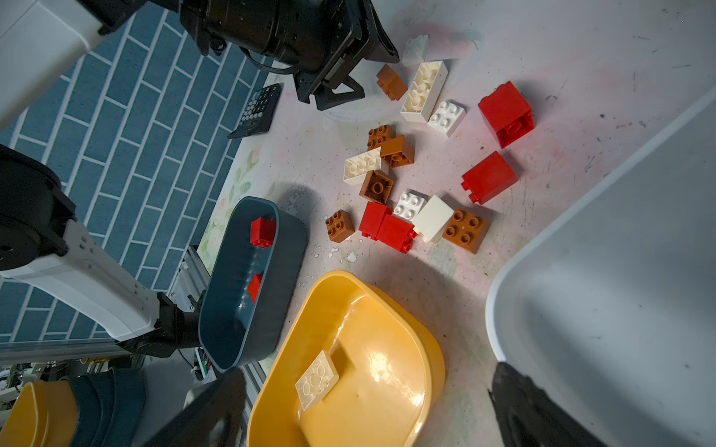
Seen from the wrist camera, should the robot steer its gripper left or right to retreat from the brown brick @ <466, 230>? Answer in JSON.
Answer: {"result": "left"}
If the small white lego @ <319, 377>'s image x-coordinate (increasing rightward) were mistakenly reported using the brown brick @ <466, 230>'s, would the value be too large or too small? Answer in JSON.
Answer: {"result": "too large"}
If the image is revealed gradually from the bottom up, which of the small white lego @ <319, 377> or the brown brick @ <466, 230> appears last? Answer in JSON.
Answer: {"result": "the brown brick"}
